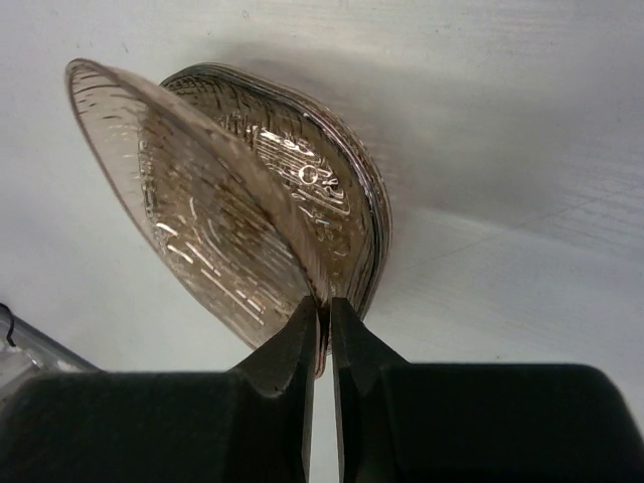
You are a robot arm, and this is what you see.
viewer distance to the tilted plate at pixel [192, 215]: 17.6 centimeters
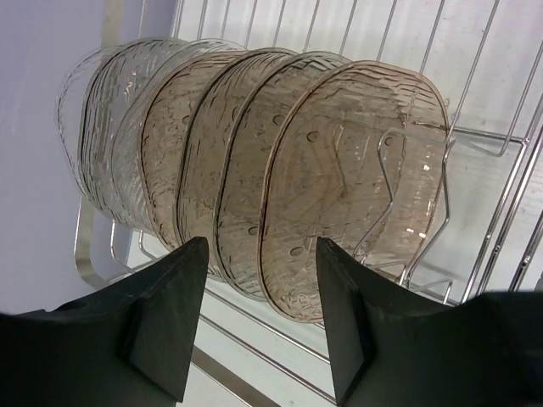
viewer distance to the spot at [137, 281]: 9.3 centimeters
